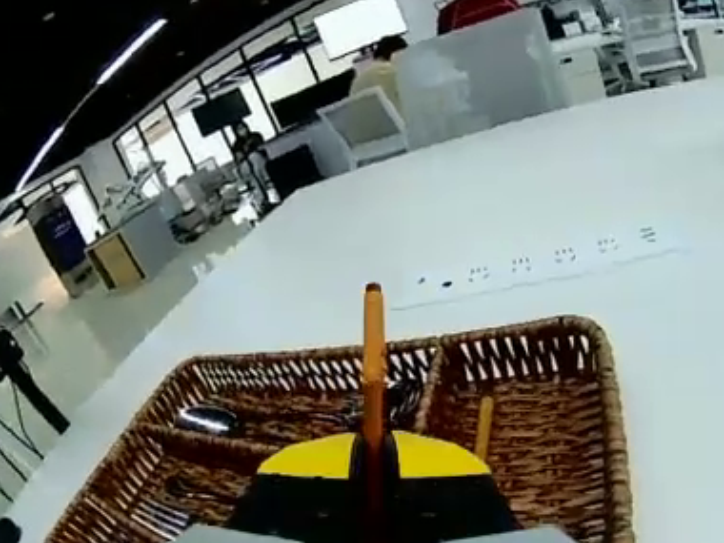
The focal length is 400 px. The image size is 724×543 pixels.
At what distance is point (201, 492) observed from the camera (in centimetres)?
25.3

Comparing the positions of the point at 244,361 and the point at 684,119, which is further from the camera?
the point at 684,119

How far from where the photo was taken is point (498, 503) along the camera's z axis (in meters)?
0.072

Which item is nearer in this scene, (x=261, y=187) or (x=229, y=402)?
(x=229, y=402)

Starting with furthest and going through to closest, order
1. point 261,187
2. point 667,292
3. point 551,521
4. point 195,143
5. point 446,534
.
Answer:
point 195,143 > point 261,187 > point 667,292 > point 551,521 > point 446,534

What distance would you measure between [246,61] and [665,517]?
18.997ft

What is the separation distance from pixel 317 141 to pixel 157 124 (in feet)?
9.852

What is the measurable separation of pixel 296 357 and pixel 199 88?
5.709 meters

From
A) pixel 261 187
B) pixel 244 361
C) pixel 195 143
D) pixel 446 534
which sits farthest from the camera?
pixel 195 143

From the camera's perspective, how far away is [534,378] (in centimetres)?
22.9

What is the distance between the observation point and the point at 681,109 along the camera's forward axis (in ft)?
1.668

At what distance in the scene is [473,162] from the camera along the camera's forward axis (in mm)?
664

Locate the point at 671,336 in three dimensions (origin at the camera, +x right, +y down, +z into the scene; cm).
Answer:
(20.3, 4.5, 20.5)

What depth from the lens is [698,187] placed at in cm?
31.4

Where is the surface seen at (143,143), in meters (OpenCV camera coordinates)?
(-3.207, -1.847, 5.071)

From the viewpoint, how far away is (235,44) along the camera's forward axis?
4.692 m

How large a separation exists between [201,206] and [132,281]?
1306mm

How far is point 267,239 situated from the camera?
0.764 m

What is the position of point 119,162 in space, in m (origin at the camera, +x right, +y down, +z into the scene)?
(-3.755, -1.644, 5.234)

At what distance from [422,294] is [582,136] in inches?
17.50

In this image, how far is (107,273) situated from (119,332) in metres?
1.590

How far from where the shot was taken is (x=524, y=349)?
220mm

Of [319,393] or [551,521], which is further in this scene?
[319,393]
